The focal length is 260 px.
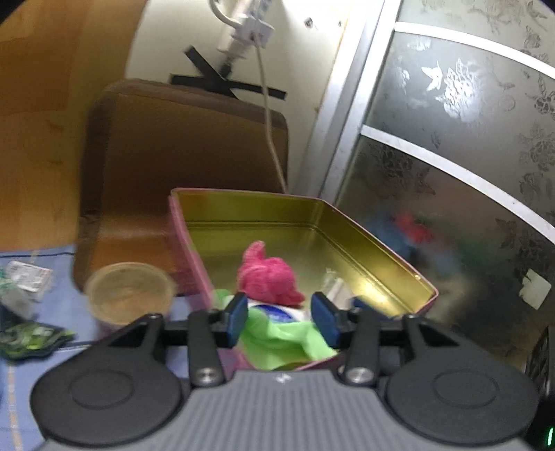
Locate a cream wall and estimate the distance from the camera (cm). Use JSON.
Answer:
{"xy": [305, 70], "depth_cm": 44.3}

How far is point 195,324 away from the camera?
0.088 metres

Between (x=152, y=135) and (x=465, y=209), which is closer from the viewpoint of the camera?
(x=152, y=135)

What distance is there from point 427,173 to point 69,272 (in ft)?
1.901

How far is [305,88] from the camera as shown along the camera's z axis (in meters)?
0.471

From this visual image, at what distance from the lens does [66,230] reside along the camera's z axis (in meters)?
0.289

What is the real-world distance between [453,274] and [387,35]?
20.12 inches

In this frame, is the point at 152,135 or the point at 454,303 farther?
the point at 454,303

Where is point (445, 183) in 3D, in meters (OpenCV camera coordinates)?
(0.287, -0.095, 0.383)

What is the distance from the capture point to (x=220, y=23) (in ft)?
0.966

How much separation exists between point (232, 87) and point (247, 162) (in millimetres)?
137

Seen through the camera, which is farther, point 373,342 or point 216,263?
point 216,263

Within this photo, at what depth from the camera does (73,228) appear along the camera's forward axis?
29.5 cm

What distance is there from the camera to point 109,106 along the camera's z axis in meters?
0.261

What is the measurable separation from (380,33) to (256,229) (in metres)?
0.510

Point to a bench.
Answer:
[21, 374]

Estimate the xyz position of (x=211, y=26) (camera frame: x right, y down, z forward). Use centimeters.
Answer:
(-11.2, -32.9, 29.1)

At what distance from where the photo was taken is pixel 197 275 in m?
0.214

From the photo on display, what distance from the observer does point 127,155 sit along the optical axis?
304 mm
